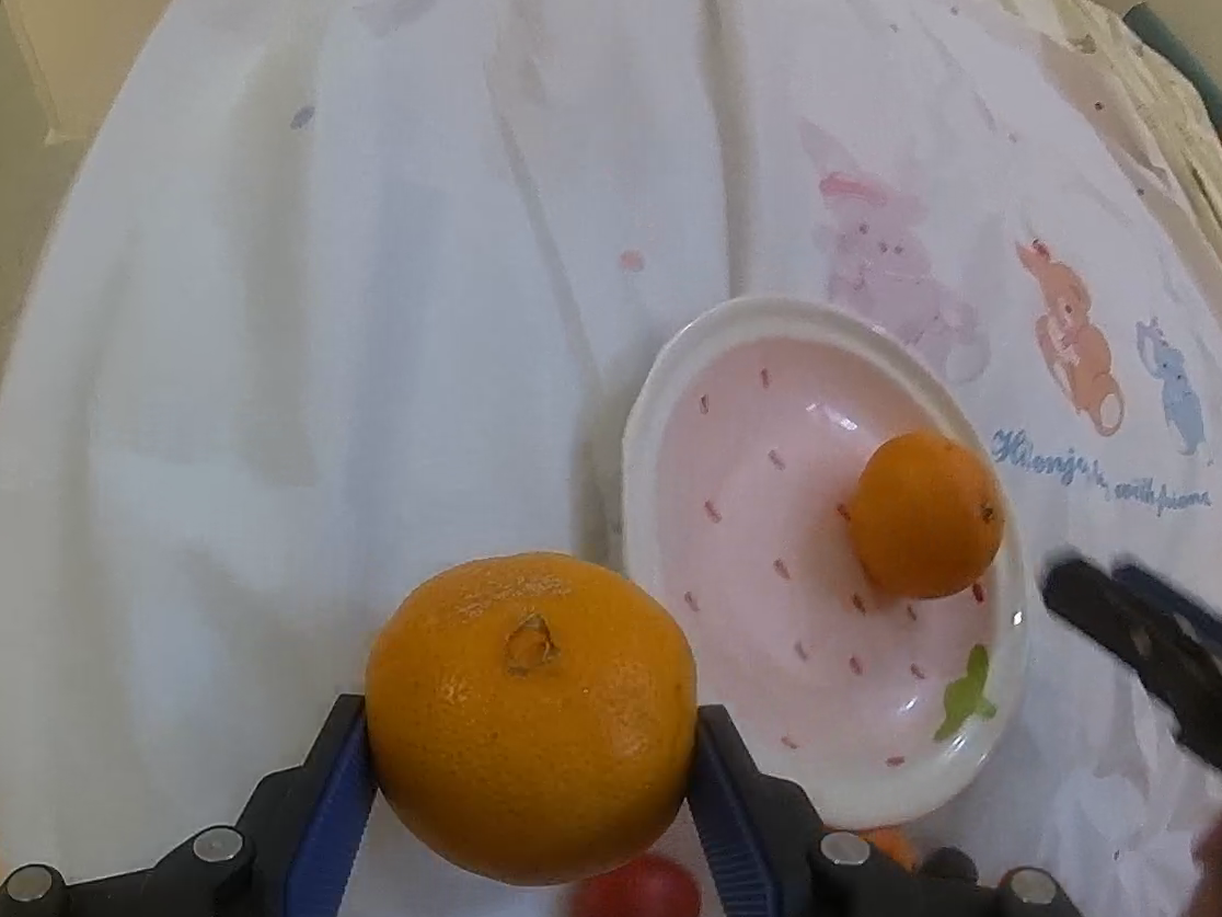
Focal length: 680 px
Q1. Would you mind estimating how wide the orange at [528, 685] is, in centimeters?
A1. 5.4 centimeters wide.

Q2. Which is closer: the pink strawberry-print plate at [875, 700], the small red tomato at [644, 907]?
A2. The small red tomato.

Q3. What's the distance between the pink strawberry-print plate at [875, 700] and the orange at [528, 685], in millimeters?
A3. I get 187 millimeters.

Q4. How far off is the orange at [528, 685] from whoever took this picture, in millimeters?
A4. Roughly 99 millimeters.

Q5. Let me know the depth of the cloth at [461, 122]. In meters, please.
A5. I'd say 0.235 meters.

